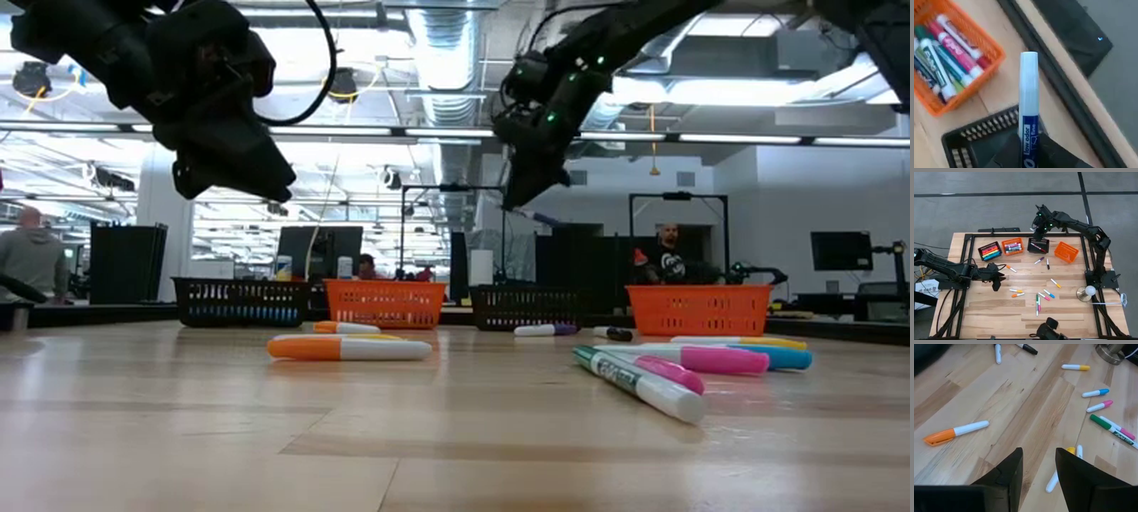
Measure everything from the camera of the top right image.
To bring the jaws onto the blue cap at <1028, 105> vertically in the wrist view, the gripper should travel 2 cm up.
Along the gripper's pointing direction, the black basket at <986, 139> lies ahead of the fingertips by 14 cm.
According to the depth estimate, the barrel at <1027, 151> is 9 cm from the camera.
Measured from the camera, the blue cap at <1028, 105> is 10 cm away.
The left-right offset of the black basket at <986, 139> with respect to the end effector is 4 cm left.
